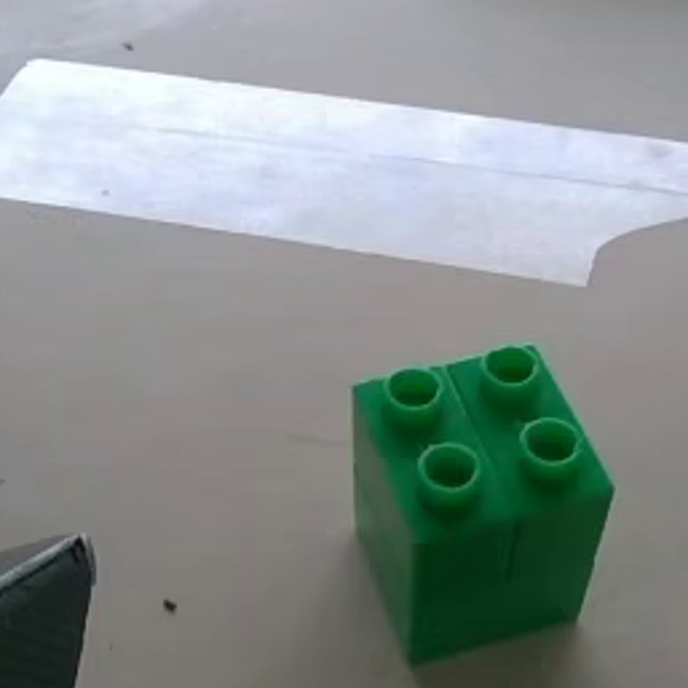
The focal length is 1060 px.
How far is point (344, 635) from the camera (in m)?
0.171
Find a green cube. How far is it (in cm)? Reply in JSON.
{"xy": [480, 475], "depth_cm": 14.4}
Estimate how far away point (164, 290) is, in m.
0.231
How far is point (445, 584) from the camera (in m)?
0.151
